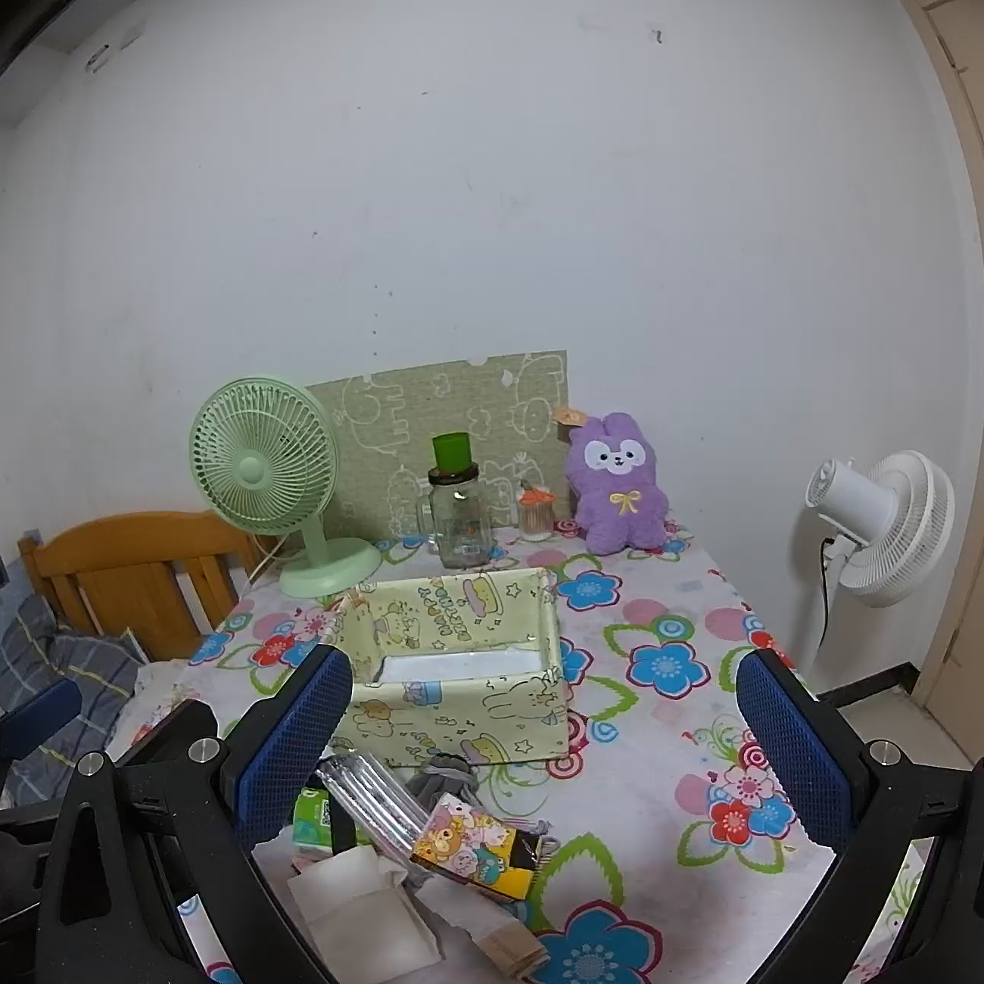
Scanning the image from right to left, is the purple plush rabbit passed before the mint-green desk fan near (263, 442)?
yes
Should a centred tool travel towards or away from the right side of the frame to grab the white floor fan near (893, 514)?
towards
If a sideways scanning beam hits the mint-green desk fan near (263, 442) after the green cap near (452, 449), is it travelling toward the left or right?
left
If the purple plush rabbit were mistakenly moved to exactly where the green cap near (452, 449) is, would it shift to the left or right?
left
